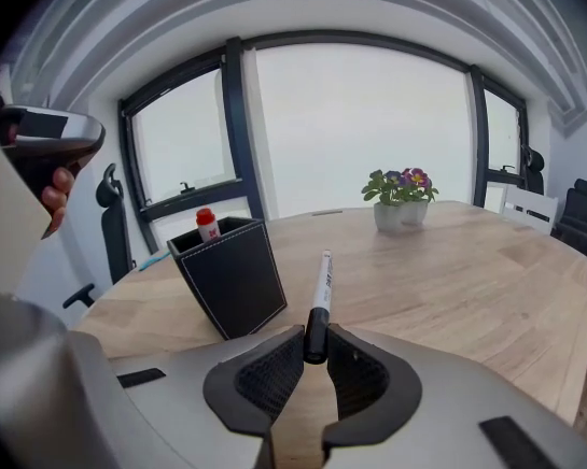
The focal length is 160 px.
What distance separates the spot at (457, 167) from the camera? Answer in centimetres. Answer: Roughly 78.3 cm.
What's the 3D distance the spot at (421, 205) to the spot at (198, 224)? Answer in centimetres. Answer: Roughly 45.8 cm.
Estimate the distance between the camera and the spot at (238, 269). Answer in centimetres. Answer: Roughly 14.8 cm.
If I'm looking through this camera, how far away is the spot at (379, 127)? Answer in centimetres. Answer: Roughly 78.6 cm.
need distance the spot at (238, 269) to the spot at (367, 311)
Answer in centimetres. Answer: Roughly 15.0 cm.
